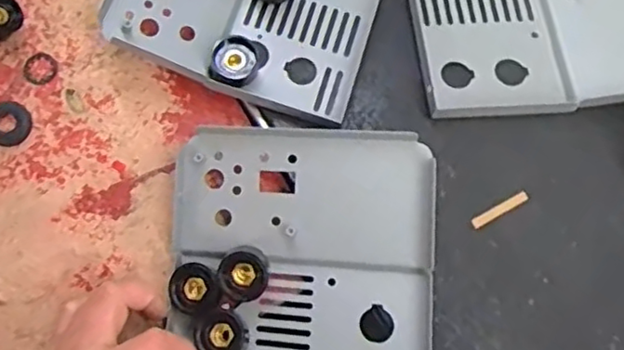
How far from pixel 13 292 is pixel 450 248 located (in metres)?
0.28

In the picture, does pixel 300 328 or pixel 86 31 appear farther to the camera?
pixel 86 31

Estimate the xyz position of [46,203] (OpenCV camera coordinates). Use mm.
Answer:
(-179, 20, 427)

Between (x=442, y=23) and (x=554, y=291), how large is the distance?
0.19 meters

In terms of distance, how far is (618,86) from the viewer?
1.412ft

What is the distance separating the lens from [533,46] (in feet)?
1.48

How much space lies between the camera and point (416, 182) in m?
0.40

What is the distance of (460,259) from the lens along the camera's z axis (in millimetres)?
416

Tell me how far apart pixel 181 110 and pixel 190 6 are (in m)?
0.07

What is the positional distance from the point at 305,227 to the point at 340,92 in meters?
0.09

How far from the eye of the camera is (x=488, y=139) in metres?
0.43

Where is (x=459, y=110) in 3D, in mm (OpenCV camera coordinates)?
(93, -42, 421)

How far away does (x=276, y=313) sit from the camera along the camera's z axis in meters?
0.41

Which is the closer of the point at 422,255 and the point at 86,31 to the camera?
the point at 422,255

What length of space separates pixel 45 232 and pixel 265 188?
0.15 metres

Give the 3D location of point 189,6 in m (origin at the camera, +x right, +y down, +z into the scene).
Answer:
(-0.083, -0.115, 0.430)

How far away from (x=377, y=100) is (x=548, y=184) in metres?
0.12

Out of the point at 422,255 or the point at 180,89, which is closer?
the point at 422,255

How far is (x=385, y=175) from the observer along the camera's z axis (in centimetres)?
40.6

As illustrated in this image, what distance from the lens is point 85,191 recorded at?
43.1cm

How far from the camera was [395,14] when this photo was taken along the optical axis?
1.473 ft
